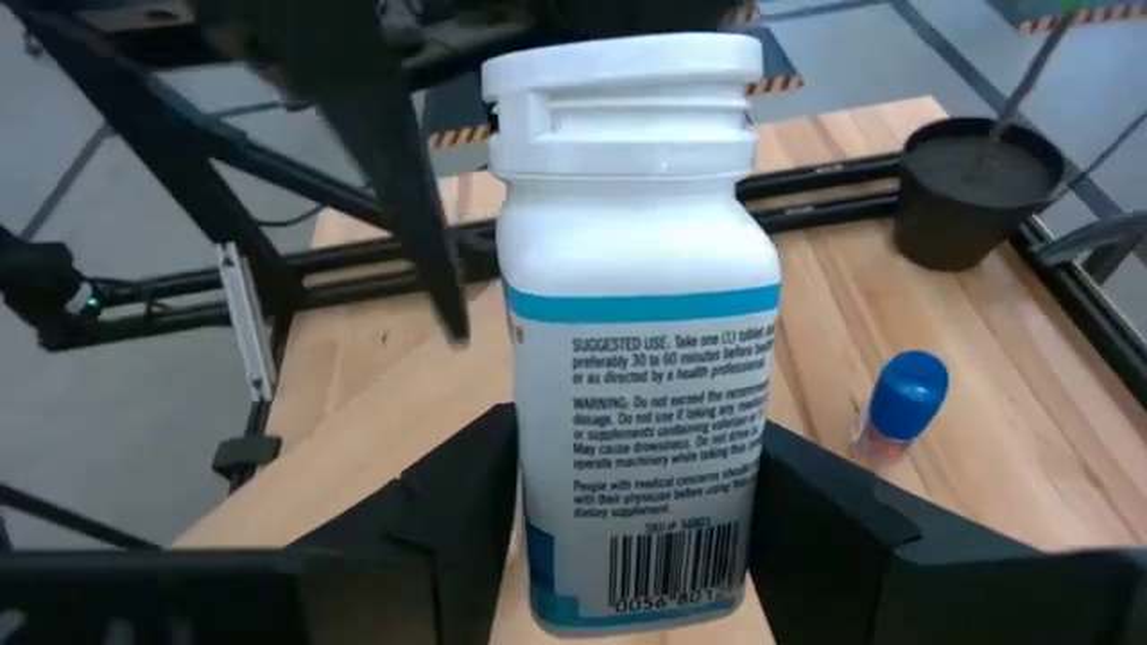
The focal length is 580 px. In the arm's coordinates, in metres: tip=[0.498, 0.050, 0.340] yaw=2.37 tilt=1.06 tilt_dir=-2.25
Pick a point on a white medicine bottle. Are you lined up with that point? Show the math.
White medicine bottle: pixel (631, 307)
Going straight down, the gripper lands at: (626, 424)
Offset right in the picture: about 0.003 m
Offset up in the picture: about -0.006 m (as if seen from straight overhead; perspective puts the point's pixel above the landing spot)
Picture right, in the arm's axes = (cos(yaw), sin(yaw)) = (cos(2.37), sin(2.37)) = (-0.717, 0.697)
Picture up, in the arm's axes = (-sin(yaw), cos(yaw)) = (-0.697, -0.717)
Move = offset right * picture right + offset up * picture up = 0.003 * (-0.717, 0.697) + (-0.006) * (-0.697, -0.717) = (0.002, 0.006) m
New position = tip + move = (0.498, 0.050) + (0.002, 0.006) = (0.500, 0.056) m
Distance to move = sqrt(0.002^2 + 0.006^2) = 0.006 m
Lined up (within 0.02 m)? 0.006 < 0.02, so yes
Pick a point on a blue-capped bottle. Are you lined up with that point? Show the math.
Blue-capped bottle: pixel (904, 411)
Going straight down, the gripper lands at: (626, 424)
Offset right in the picture: about 0.170 m
Offset up in the picture: about 0.144 m
Picture right, in the arm's axes = (cos(yaw), sin(yaw)) = (cos(2.37), sin(2.37)) = (-0.717, 0.697)
Picture up, in the arm's axes = (-sin(yaw), cos(yaw)) = (-0.697, -0.717)
Move = offset right * picture right + offset up * picture up = 0.170 * (-0.717, 0.697) + 0.144 * (-0.697, -0.717) = (-0.222, 0.015) m
New position = tip + move = (0.498, 0.050) + (-0.222, 0.015) = (0.276, 0.065) m
Distance to move = sqrt((-0.222)^2 + 0.015^2) = 0.223 m
Lined up (within 0.02 m)? 0.223 >= 0.02, so no
